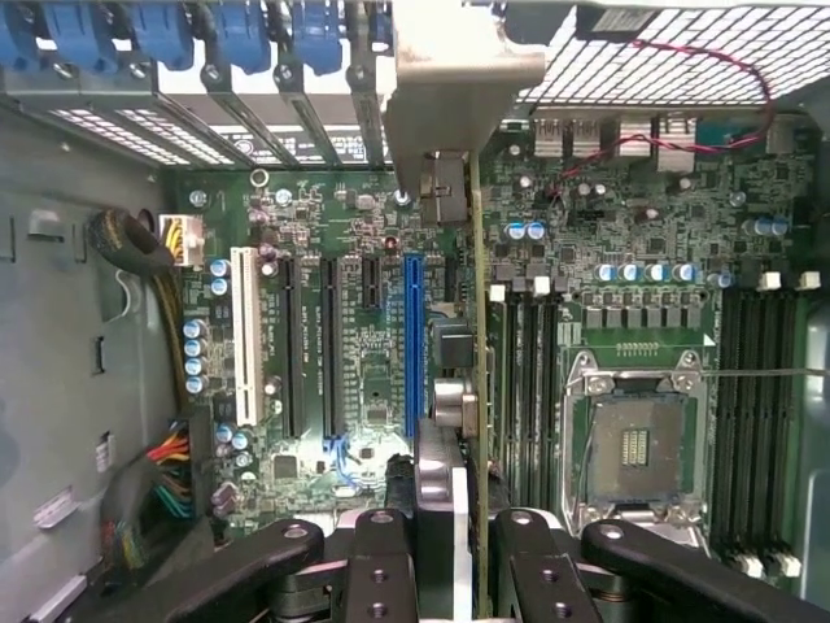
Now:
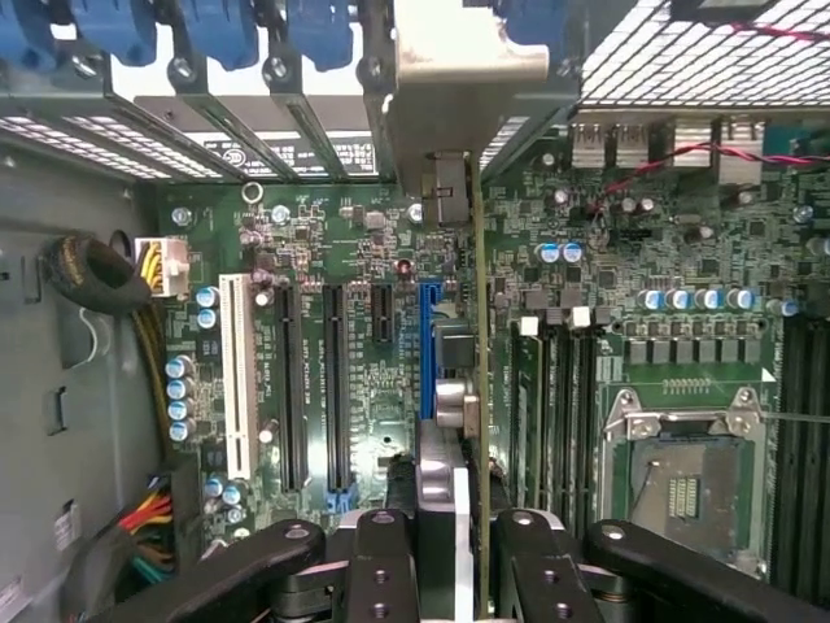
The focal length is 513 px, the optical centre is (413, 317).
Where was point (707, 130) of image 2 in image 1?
[647, 125]
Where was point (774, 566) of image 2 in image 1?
[715, 508]
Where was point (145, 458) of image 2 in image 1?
[166, 406]
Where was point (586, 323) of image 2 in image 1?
[547, 291]
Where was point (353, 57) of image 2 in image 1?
[342, 65]
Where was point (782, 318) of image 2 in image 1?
[721, 290]
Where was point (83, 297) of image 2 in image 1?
[121, 260]
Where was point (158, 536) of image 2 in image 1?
[177, 473]
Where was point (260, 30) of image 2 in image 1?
[271, 44]
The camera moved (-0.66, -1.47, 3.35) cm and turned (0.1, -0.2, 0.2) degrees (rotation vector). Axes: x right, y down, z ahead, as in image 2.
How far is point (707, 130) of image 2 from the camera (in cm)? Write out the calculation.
In image 1: (647, 125)
Lens distortion: small
Corrected for the turn = (647, 125) rotated by (-0.1, 0.2, -0.2) degrees = (648, 125)
Shift in x = 648 - 707 = -59 px
Pixels from centre = 648 - 413 = 235 px
Depth = (focal length * move right - pixels from centre * move ahead) / shift = (513 * (-0.66) - 235 * 3.35) / (-59) = (-338.58 - 787.25) / (-59) = -1125.83 / (-59) = 19.1 cm
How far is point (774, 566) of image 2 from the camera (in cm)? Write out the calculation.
In image 1: (715, 508)
Lens distortion: small
Corrected for the turn = (715, 508) rotated by (-0.1, 0.2, -0.2) degrees = (718, 508)
Shift in y = 508 - 566 = -58 px
Pixels from centre = 508 - 317 = 191 px
Depth = (focal length * move down - pixels from centre * move ahead) / shift = (513 * (-1.47) - 191 * 3.35) / (-58) = (-754.11 - 639.85) / (-58) = -1393.96 / (-58) = 24.0 cm
